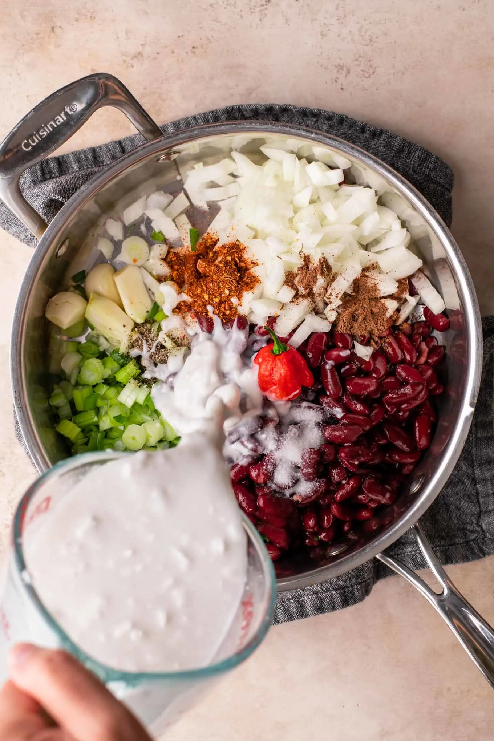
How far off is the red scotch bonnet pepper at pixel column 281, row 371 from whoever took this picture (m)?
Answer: Approximately 0.544 m.
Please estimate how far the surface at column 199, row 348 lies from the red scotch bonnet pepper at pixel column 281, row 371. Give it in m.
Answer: roughly 0.056 m
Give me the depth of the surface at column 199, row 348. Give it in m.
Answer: Its depth is about 0.559 m.
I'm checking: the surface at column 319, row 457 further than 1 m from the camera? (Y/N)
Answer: N
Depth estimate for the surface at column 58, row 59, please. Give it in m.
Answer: It's roughly 0.623 m from the lens.
